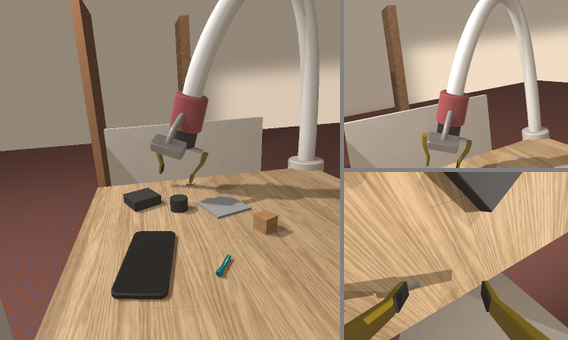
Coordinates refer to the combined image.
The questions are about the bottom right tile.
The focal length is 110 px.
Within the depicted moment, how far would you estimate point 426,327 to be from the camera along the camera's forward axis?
1.668ft

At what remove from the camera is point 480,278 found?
0.149m

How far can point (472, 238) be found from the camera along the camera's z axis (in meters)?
0.120

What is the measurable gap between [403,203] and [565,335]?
1.622 ft

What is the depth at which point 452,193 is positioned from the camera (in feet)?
0.314

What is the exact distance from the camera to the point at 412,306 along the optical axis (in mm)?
136

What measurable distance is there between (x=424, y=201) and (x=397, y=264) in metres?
0.066

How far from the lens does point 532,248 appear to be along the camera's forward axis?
153 mm

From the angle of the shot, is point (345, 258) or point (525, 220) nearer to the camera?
point (345, 258)

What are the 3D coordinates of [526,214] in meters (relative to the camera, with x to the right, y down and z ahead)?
(0.084, -0.049, 0.127)

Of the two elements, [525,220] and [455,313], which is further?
[455,313]

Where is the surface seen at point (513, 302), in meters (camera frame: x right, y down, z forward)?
(0.231, 0.186, 0.431)

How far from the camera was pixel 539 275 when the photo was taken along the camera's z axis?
1298mm

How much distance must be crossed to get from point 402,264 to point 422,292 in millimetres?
44

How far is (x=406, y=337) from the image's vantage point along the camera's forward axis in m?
0.516

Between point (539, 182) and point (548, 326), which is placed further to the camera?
point (548, 326)

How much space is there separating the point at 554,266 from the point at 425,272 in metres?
1.722
